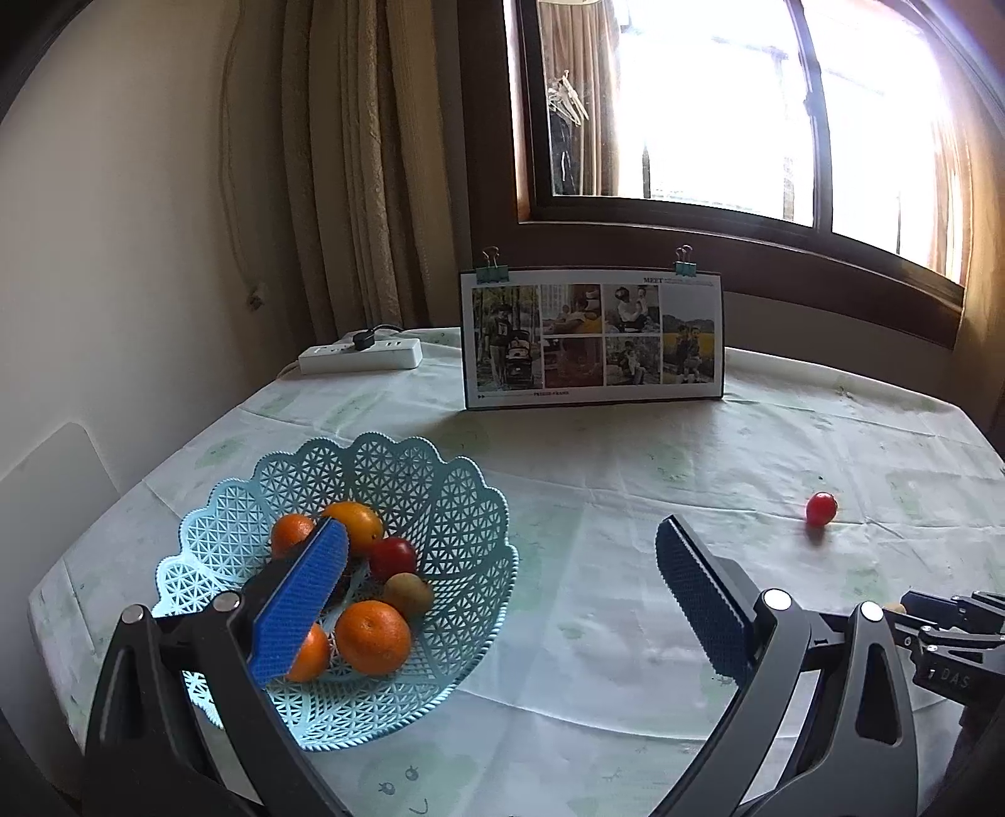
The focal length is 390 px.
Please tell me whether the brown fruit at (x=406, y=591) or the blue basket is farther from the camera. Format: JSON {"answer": "blue basket"}
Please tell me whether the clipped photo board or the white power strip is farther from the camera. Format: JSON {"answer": "white power strip"}
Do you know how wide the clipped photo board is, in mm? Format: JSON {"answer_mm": 140}
